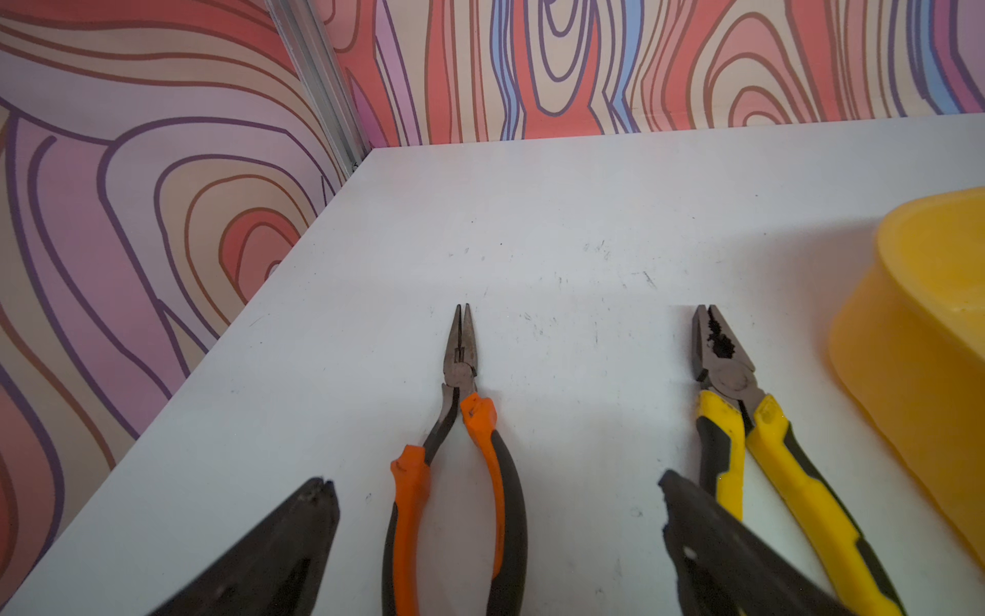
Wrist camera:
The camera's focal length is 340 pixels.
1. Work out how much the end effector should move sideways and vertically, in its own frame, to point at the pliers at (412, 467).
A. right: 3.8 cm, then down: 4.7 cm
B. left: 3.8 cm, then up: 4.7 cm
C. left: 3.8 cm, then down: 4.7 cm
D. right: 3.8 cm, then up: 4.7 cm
C
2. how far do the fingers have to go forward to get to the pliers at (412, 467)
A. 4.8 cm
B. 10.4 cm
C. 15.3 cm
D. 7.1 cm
A
